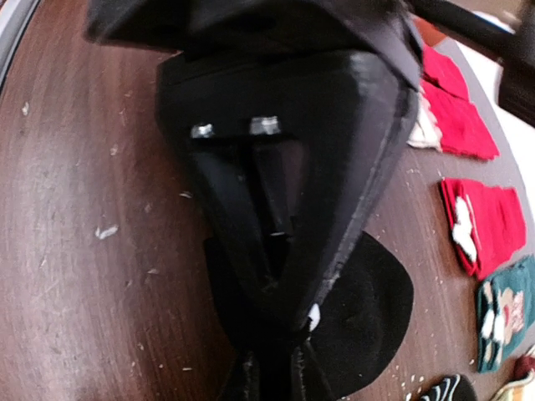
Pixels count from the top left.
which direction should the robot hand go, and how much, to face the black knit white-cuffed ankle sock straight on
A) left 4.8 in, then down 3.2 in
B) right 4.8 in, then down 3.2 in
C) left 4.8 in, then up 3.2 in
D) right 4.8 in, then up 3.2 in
B

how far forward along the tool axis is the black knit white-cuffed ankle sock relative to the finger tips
0.3 in

